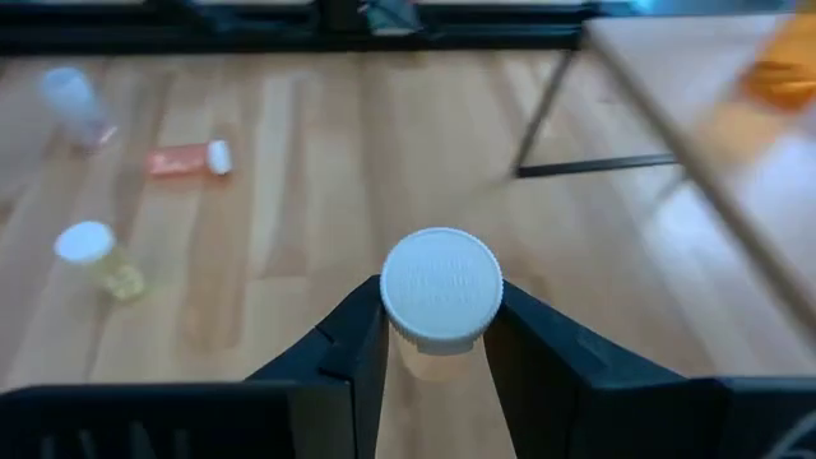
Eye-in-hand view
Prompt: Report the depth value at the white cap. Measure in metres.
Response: roughly 0.088 m

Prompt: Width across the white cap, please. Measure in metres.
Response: roughly 0.027 m

